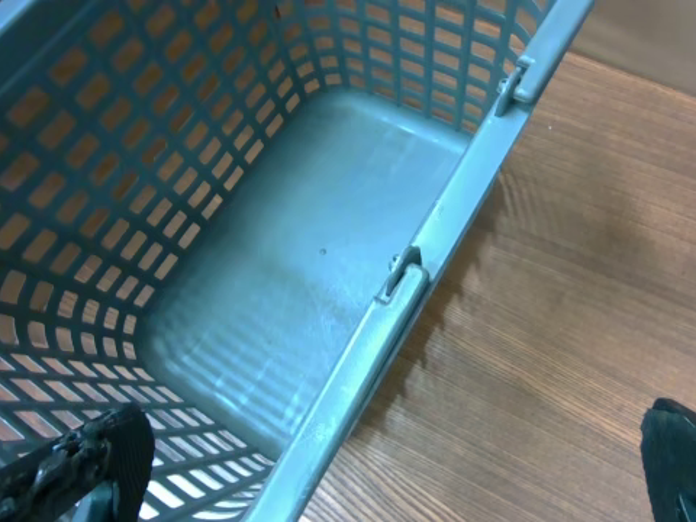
- the basket at column 218, row 160 side-to-side offset: left by 17.3 cm
- fingertip plane to the basket at column 218, row 160: 37.4 cm
